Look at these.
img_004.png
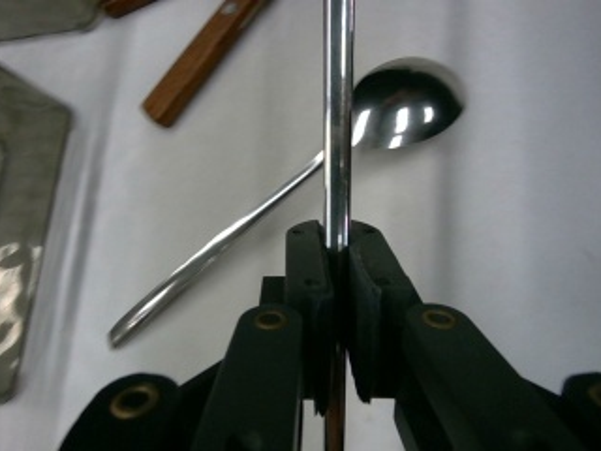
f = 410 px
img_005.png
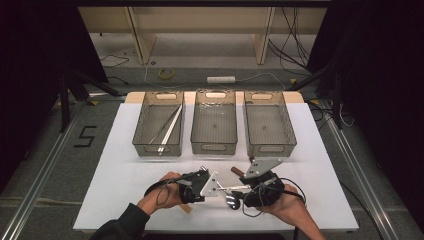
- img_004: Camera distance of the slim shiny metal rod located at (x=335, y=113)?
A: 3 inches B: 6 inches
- A
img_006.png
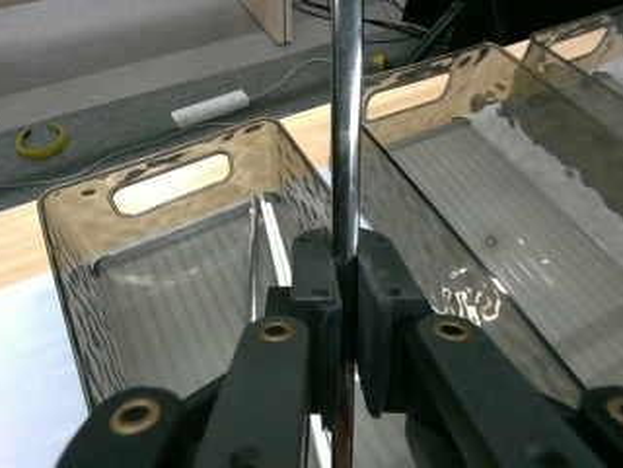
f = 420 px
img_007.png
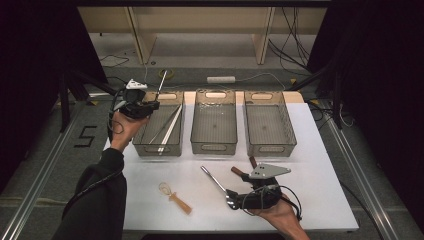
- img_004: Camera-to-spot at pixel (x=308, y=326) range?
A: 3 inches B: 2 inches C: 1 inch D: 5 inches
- A
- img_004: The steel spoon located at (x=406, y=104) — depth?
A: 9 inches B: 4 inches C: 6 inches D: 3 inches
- C
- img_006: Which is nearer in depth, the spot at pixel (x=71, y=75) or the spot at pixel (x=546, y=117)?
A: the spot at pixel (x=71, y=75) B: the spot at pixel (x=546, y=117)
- B
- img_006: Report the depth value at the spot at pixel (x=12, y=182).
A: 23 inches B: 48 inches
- B
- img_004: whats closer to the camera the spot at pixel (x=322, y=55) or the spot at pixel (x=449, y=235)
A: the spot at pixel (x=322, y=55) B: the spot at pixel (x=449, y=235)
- B
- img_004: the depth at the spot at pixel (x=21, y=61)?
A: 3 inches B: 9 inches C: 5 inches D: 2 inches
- B
